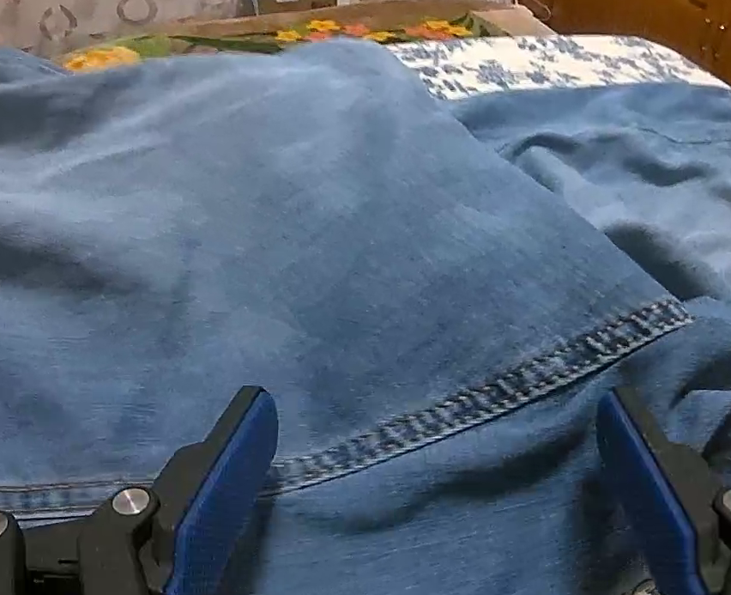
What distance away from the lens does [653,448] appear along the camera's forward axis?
83mm

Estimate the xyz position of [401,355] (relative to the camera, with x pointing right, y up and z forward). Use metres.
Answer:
(0.009, -0.015, 0.139)

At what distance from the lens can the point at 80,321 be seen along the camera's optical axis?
0.14 meters

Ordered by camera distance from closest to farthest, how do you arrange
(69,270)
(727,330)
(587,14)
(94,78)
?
(727,330)
(69,270)
(94,78)
(587,14)

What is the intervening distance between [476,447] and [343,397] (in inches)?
1.43

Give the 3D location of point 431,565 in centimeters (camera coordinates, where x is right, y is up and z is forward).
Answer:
(1.3, -6.2, 11.2)

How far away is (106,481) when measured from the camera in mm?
121

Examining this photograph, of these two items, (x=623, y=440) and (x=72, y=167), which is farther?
(x=72, y=167)

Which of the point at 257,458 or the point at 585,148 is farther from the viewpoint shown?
the point at 585,148

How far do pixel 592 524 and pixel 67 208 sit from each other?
0.575ft

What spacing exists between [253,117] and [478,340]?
0.11 metres

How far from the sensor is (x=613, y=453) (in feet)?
0.32

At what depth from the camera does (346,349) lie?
5.62 inches

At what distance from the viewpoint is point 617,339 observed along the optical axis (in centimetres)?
12.5

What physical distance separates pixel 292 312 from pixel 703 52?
4.972 feet

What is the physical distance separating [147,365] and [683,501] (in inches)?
5.22

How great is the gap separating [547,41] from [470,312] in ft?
1.18

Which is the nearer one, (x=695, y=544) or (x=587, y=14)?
(x=695, y=544)

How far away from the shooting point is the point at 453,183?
0.16 metres

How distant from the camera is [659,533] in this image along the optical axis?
0.234 ft

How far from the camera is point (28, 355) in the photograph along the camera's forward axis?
12.9 centimetres

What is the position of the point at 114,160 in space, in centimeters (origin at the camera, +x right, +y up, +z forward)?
(-8.8, 4.5, 16.6)

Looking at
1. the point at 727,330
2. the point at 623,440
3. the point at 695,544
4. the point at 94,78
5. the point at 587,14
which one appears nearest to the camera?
the point at 695,544
